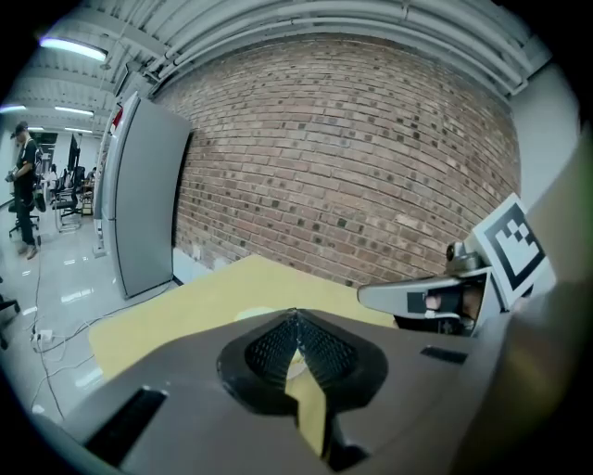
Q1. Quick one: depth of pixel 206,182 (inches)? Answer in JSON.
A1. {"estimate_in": 36.8}

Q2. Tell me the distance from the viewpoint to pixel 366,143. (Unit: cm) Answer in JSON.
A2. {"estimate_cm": 60.9}

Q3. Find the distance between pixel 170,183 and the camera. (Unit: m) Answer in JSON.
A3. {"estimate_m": 0.906}

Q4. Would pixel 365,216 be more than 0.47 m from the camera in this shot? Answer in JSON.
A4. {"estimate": true}

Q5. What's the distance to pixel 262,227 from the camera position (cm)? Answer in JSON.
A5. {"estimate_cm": 84.0}

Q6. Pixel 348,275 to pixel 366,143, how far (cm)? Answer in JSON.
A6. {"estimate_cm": 72.1}

